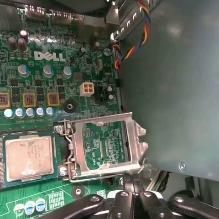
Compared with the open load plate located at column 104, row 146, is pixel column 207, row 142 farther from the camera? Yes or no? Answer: No
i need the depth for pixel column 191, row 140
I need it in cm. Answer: 11.4
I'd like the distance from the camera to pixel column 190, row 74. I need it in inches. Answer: 4.4
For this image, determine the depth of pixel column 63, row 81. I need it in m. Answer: 0.167
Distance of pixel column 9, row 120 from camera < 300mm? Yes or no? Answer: Yes
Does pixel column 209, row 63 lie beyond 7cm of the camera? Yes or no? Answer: Yes
